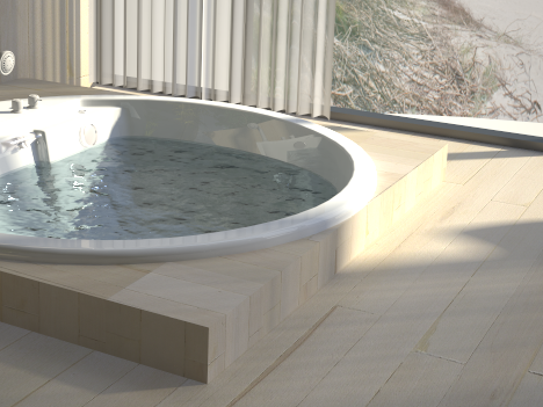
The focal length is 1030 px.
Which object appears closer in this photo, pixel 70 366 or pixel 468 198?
pixel 70 366

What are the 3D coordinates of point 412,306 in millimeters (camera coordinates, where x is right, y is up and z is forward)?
(338, -246, 2538)

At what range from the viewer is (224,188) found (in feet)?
10.7

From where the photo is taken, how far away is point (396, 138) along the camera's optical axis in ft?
11.6

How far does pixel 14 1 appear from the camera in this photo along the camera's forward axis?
4085 millimetres

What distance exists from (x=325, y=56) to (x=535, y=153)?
891 mm

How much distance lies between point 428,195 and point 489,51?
1094cm

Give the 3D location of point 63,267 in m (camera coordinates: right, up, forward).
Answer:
(-0.48, -0.15, 2.34)

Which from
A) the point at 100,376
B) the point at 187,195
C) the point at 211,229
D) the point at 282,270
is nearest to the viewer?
the point at 100,376

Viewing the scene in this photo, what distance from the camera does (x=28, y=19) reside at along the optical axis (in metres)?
4.19

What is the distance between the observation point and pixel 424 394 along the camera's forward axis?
2.14 meters

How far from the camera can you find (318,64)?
161 inches

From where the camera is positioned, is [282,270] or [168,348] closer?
[168,348]

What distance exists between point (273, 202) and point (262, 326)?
2.87 feet

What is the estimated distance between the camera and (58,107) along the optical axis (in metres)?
3.66

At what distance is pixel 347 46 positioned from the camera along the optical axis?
13.8 metres

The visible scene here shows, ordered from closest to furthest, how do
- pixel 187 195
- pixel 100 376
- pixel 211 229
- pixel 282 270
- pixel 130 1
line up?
pixel 100 376
pixel 282 270
pixel 211 229
pixel 187 195
pixel 130 1

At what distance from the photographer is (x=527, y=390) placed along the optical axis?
2179 millimetres

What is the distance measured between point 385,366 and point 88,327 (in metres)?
0.64

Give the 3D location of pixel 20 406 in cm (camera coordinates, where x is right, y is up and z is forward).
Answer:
(-49, -39, 201)

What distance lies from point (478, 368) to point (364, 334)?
0.27 m

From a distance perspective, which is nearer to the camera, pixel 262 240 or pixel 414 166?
pixel 262 240

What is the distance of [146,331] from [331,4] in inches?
86.6
